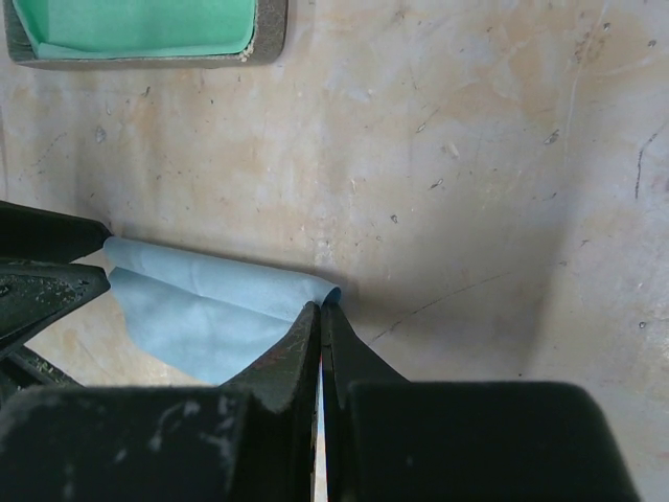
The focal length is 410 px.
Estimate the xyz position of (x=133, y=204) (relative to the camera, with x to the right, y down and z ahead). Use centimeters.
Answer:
(-10.0, -2.5, 20.3)

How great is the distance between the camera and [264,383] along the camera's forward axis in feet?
0.26

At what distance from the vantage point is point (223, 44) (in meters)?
0.15

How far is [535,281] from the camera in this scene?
0.12m

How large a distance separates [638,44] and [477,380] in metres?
0.10

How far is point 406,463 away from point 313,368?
0.06 meters

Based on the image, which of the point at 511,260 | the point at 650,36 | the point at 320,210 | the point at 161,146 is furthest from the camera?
the point at 161,146

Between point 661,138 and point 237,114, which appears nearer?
point 661,138

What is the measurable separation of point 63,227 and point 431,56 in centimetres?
19.0

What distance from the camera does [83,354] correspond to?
26.0 centimetres

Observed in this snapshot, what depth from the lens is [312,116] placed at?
0.14 metres

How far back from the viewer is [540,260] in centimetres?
11.4

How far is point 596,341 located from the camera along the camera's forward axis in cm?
11.1

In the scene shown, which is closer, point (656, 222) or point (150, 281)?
point (656, 222)

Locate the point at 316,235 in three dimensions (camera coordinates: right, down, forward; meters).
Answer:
(-0.007, -0.007, 0.151)

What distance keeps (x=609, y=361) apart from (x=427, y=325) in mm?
51

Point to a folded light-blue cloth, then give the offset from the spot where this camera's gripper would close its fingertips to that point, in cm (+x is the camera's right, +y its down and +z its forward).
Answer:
(199,303), offset (-5.9, 0.3, 4.0)

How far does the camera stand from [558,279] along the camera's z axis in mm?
113
